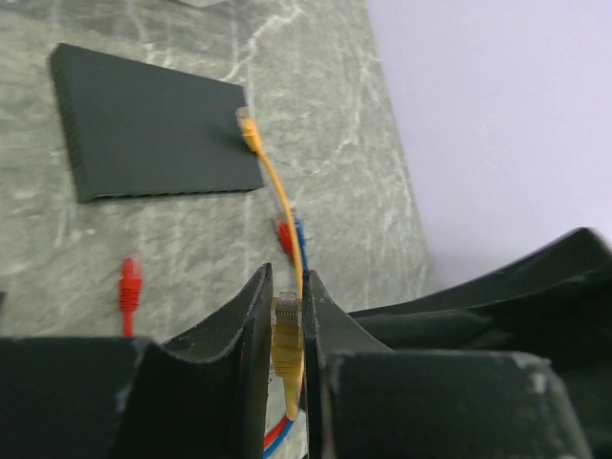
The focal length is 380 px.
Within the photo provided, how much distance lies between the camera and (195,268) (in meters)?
0.31

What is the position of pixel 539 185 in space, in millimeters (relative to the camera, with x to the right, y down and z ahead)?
(389, -76, 613)

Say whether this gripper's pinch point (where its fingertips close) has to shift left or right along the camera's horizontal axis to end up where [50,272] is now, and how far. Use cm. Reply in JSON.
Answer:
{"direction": "left", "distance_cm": 15.1}

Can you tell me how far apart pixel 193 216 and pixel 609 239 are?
62.0cm

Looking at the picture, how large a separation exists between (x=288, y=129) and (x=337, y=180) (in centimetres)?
10.4

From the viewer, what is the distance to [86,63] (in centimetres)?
24.3

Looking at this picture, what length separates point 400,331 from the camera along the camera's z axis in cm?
15.2

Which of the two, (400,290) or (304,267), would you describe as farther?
(400,290)

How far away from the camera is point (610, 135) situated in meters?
0.55

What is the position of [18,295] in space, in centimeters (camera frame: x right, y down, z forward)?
(-16.5, 3.7, 21.4)

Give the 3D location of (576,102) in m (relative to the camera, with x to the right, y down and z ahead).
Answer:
(0.414, -0.197, 0.565)

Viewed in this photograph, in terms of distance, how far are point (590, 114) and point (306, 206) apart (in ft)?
1.53

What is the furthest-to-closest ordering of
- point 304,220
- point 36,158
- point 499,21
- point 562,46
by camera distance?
1. point 499,21
2. point 562,46
3. point 304,220
4. point 36,158

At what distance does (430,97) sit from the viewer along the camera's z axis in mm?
688

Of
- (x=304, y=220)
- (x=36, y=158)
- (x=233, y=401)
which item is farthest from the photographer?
(x=304, y=220)

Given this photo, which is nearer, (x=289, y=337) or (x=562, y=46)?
(x=289, y=337)

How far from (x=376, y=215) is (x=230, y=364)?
1.751 feet

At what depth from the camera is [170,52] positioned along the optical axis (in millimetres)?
330

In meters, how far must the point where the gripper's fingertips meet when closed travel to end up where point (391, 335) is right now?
0.05

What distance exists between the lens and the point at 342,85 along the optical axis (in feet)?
1.87

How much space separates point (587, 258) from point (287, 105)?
1.228 ft

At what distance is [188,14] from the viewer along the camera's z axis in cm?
35.4

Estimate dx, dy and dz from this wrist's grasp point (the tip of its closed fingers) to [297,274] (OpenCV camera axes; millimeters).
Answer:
(-1, 28, 250)

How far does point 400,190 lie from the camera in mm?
669

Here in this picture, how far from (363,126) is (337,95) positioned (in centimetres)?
7.6

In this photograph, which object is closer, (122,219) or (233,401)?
(233,401)

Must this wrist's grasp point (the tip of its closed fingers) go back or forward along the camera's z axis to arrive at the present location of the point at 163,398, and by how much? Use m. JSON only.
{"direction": "back", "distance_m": 0.108}
